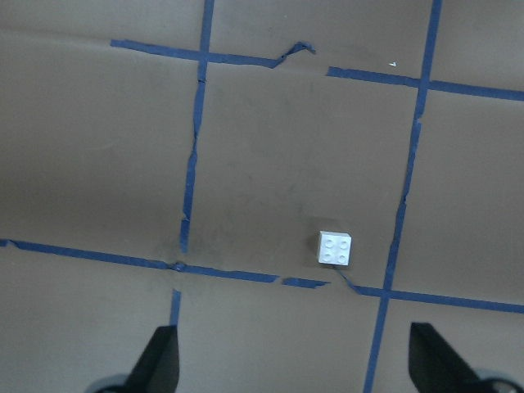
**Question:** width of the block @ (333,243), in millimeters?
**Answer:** 33 mm

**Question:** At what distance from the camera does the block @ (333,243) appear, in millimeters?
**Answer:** 408 mm

